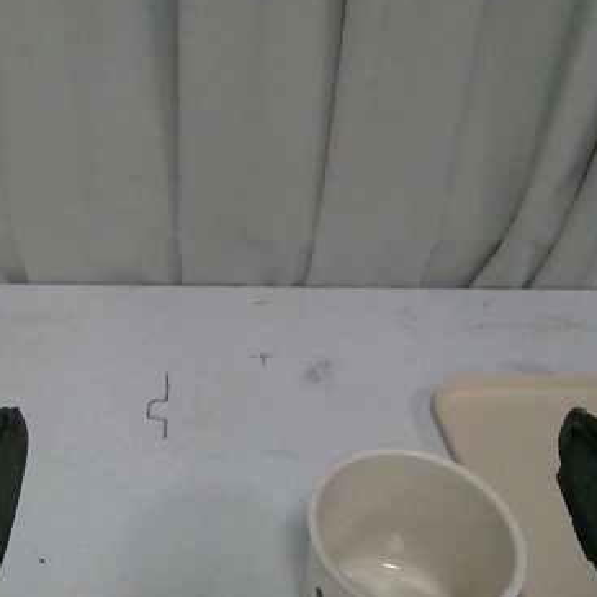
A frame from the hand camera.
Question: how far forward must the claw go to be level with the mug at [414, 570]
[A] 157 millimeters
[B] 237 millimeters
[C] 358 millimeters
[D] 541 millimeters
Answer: A

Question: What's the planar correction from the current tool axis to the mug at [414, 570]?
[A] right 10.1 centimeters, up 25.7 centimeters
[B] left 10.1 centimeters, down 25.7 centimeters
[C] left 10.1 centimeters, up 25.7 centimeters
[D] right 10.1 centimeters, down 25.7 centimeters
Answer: D

